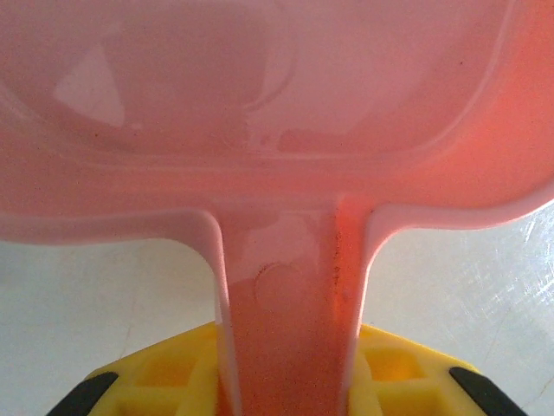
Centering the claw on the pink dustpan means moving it 0.2 cm to the left and 5.2 cm up.
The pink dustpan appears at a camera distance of 8.3 cm.
